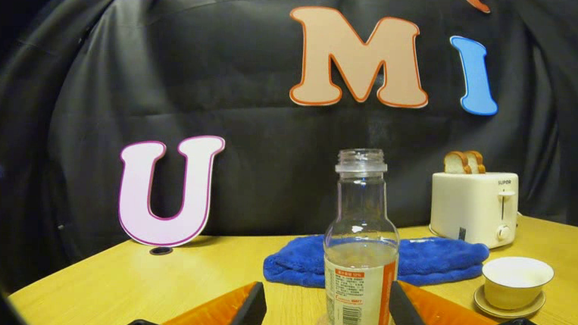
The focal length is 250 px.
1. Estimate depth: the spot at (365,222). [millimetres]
154 millimeters.
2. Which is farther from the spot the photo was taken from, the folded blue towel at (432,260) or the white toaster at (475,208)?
The white toaster.
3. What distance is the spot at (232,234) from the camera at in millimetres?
548 millimeters.
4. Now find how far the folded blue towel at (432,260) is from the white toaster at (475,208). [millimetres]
137 millimeters.
